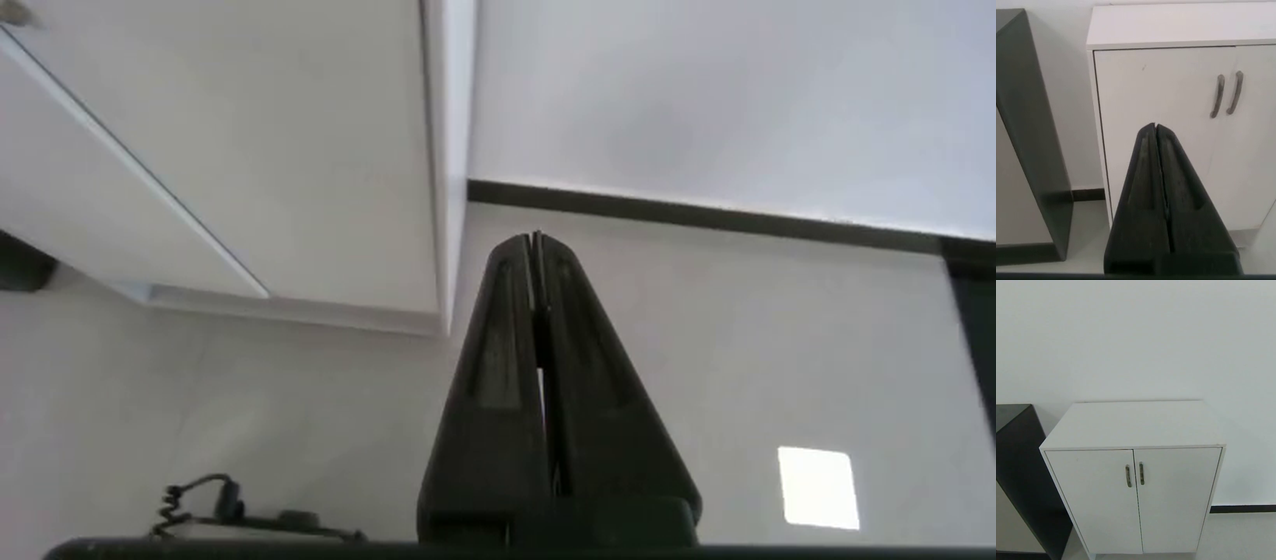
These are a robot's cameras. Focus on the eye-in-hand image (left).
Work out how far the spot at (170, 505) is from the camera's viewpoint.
0.814 m
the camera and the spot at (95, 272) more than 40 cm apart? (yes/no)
yes
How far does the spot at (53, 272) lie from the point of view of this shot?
0.919 m
